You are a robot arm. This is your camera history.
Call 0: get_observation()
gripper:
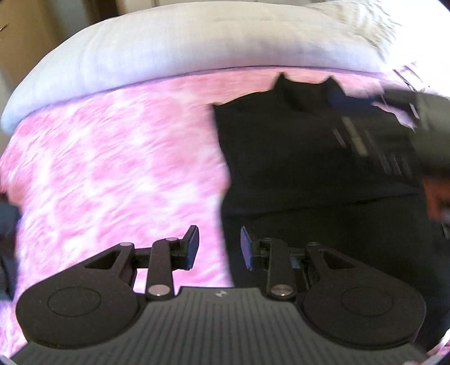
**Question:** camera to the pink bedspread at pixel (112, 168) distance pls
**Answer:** ~36.4 cm

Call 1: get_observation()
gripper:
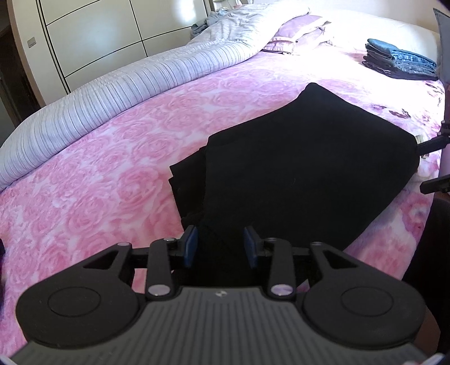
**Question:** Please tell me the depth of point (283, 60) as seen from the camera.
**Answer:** ~83.0 cm

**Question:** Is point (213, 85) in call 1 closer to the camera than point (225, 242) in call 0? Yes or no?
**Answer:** no

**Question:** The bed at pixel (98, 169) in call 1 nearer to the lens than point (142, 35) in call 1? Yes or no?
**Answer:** yes

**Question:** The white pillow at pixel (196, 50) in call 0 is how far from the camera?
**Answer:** ~44.8 cm

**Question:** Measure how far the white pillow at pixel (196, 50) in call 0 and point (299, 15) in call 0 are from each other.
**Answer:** ~40.4 cm

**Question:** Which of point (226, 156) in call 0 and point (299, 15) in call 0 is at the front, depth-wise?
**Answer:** point (226, 156) in call 0

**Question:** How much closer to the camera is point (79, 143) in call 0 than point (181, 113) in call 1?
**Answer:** 16.5 cm

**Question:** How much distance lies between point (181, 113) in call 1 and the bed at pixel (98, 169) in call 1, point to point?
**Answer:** ~27.0 cm

